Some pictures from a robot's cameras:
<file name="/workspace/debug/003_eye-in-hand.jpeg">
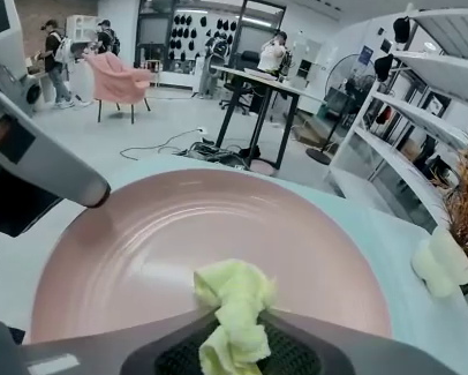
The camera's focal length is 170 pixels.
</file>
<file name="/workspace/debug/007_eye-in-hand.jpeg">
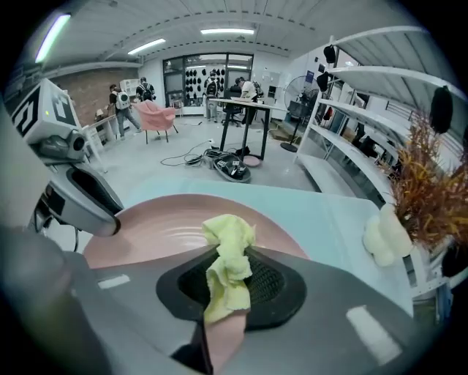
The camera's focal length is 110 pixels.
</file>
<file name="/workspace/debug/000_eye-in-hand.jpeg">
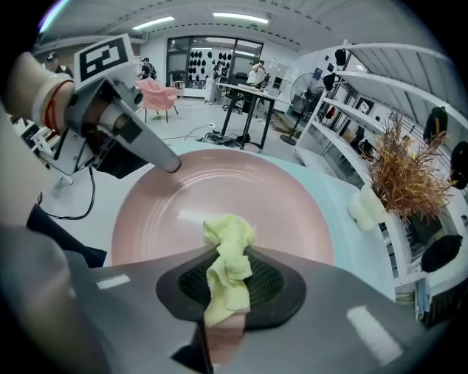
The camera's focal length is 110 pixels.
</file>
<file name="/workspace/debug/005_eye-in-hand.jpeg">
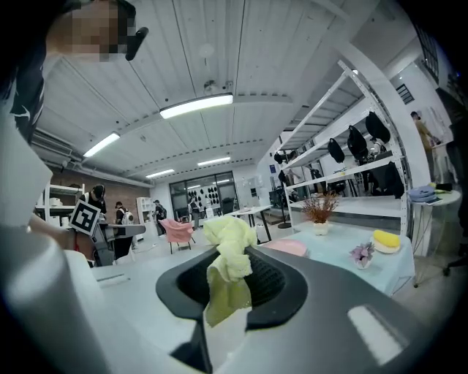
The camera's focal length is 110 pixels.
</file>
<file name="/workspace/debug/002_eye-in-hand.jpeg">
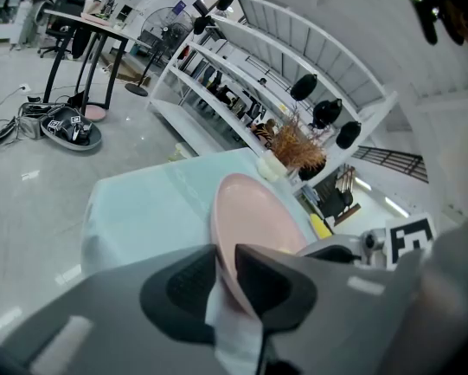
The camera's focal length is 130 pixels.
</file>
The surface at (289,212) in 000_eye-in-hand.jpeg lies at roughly 15 cm from the camera.
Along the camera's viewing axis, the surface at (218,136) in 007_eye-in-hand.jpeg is 221 cm out.
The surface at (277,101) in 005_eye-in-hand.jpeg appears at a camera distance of 181 cm.
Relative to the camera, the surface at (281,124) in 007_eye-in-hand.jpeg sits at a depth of 284 cm.
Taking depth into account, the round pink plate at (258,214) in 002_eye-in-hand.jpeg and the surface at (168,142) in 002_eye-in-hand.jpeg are 143 cm apart.
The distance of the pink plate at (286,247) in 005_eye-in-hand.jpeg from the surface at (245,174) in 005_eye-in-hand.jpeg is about 451 cm.
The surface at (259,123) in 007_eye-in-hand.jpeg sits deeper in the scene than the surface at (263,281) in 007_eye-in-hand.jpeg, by 339 cm.
